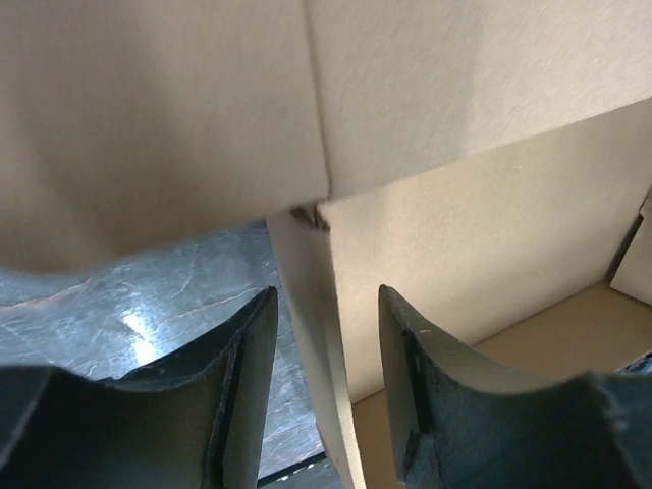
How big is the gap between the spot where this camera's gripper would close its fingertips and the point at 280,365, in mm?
75

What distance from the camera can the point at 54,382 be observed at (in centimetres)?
3.6

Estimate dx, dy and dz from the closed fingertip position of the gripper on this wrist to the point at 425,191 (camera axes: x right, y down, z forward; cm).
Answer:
(4.2, -4.2, 2.4)

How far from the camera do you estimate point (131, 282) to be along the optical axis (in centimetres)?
14.6

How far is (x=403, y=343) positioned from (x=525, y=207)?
0.147 metres

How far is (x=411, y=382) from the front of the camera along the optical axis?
88mm

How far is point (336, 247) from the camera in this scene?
0.169 meters

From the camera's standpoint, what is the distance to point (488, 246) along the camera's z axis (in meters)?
0.212

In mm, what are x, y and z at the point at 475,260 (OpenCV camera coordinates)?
(76, 8, 213)

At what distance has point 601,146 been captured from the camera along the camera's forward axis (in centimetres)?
21.0

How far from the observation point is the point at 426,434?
0.075m

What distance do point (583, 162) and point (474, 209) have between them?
2.87 inches

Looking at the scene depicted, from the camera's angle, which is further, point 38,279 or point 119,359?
point 119,359

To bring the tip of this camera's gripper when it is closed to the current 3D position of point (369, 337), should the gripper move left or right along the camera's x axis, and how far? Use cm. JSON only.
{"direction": "right", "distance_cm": 2.2}

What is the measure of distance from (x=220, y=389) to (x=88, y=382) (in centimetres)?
3.7

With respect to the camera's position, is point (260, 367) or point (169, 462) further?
point (260, 367)

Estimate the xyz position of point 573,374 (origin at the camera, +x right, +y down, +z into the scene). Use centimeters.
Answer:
(14.5, 7.7, 23.8)

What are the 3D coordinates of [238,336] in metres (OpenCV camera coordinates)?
(-0.022, 0.022, 0.096)

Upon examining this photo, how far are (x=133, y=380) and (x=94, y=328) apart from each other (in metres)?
0.100

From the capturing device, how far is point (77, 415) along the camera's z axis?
0.128 feet

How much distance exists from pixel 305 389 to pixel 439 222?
120mm

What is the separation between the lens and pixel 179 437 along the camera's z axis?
2.23 inches

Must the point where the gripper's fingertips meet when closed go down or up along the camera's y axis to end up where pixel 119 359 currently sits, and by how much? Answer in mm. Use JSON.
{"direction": "down", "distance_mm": 28}

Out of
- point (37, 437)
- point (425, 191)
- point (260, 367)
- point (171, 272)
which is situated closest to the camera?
point (37, 437)

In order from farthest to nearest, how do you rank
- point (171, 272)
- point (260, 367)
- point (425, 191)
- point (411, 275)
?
point (411, 275) > point (425, 191) > point (171, 272) > point (260, 367)

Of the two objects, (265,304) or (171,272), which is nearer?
(265,304)

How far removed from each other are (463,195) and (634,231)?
17.9 centimetres
